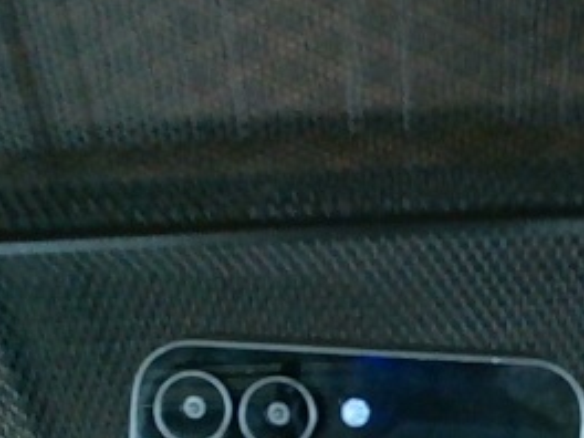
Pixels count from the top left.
From the lens, the spot at (472, 27) is about 28.1 centimeters away.
distance from the spot at (122, 423) to the spot at (215, 284) is roughly 8.3 centimeters
The z-distance from the camera to the spot at (529, 100) is 29.0 centimeters.
The camera is separated from the spot at (306, 23) by 28.7 centimeters.
Between the spot at (122, 423) and the spot at (107, 233), the one that lies farther from the camera is the spot at (122, 423).
The spot at (215, 284) is at a depth of 33.5 centimeters.
